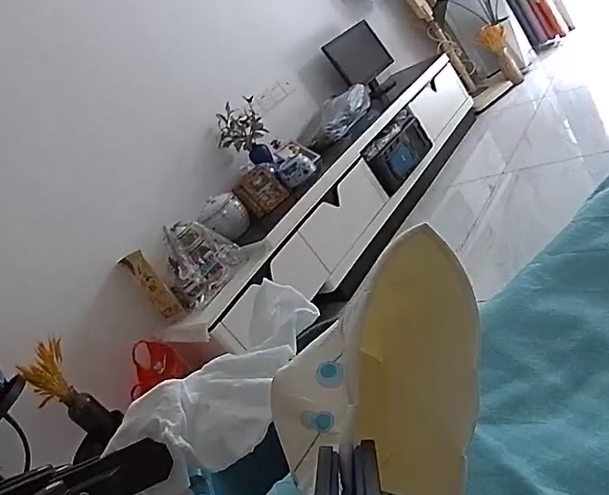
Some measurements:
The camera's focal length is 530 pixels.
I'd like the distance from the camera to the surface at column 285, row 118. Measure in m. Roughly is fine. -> roughly 2.46 m
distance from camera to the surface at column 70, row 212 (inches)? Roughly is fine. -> roughly 71 in
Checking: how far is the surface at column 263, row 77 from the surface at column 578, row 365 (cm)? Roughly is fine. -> roughly 241 cm
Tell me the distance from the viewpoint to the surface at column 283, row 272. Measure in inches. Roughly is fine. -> roughly 74 in
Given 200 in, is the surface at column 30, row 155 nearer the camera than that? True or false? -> true
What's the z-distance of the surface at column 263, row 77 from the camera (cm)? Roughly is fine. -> roughly 242 cm
